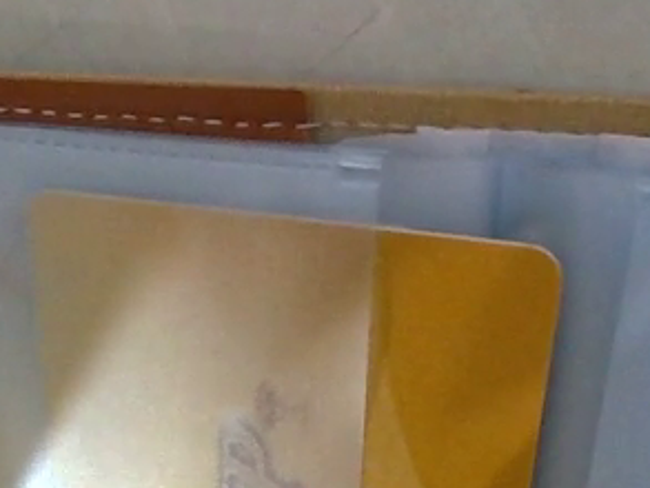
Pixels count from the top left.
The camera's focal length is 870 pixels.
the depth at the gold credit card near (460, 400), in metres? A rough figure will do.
0.08 m

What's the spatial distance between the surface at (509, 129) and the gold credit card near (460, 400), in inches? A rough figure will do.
1 in

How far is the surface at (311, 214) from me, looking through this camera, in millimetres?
84 mm

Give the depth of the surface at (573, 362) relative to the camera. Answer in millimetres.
82 mm

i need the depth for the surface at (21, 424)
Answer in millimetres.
100 mm

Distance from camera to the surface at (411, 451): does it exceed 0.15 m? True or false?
False

